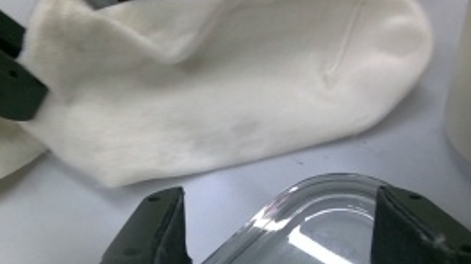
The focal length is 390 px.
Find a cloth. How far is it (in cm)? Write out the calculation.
Position in the image: (206, 81)
Opposite edges: (45, 82), (414, 82)
Size in pixels = 414 - 45 = 369 px
Real size ≈ 13.9 cm
Depth = focal length × real size / size in pixels = 390 × 13.9 / 369 = 14.7 cm
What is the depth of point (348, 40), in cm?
15.5
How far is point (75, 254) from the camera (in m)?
0.149
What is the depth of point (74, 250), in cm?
15.0
